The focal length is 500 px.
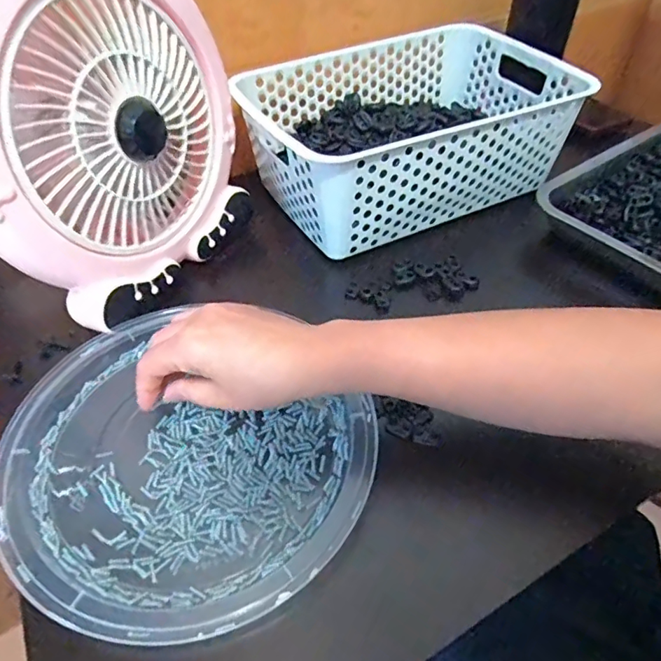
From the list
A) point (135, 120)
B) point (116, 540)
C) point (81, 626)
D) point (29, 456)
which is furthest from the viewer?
point (135, 120)

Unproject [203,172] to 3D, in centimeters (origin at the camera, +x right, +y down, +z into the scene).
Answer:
(-11.7, -14.6, 46.3)

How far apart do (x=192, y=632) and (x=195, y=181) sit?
35.9cm

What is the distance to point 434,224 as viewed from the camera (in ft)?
1.66

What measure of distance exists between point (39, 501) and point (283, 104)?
451mm

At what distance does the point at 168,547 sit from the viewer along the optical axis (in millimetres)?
291

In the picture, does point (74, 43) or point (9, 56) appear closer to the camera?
point (9, 56)

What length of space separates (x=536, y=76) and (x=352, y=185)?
0.985ft

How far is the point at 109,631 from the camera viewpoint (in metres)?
0.26

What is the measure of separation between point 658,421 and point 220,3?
540 mm

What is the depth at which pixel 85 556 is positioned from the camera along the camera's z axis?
0.944 feet

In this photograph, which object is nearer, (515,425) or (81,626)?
(81,626)

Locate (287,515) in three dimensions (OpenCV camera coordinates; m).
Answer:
(-0.026, 0.112, 0.304)

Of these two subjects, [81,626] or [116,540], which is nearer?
[81,626]

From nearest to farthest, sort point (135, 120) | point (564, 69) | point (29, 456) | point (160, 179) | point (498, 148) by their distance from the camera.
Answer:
point (29, 456) < point (135, 120) < point (160, 179) < point (498, 148) < point (564, 69)

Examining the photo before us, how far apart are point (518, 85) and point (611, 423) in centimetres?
44.6

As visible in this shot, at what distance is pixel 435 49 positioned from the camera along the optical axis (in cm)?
60.7

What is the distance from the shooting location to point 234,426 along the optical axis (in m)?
0.35

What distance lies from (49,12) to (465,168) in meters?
0.34

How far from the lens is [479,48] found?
1.966ft

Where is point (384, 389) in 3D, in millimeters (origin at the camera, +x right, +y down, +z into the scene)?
(32, 35, 299)

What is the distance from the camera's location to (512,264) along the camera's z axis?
52.9 cm

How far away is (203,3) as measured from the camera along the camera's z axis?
1.663 ft
